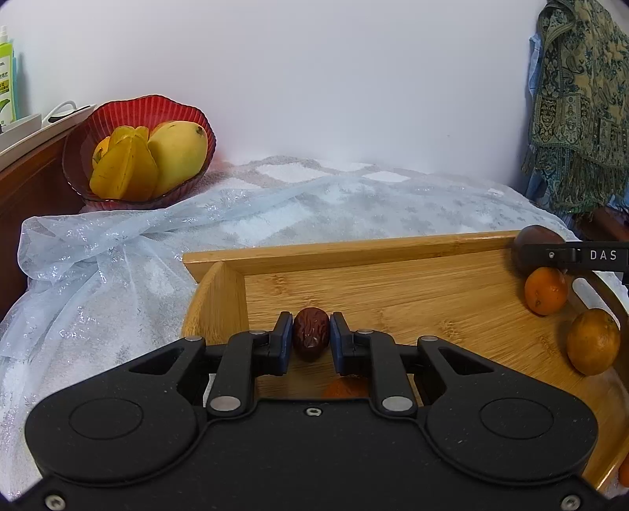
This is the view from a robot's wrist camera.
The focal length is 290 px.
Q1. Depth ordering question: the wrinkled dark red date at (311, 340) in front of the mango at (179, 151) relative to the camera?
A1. Yes

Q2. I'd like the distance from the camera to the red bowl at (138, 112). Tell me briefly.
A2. Looks like 34.9 cm.

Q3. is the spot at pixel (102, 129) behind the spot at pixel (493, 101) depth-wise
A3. No

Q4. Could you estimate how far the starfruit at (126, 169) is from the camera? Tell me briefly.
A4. 24.8 cm, roughly.

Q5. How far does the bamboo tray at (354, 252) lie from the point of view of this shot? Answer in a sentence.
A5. Its depth is about 21.6 cm.

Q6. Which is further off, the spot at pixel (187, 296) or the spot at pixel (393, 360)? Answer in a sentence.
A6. I'd go with the spot at pixel (187, 296).

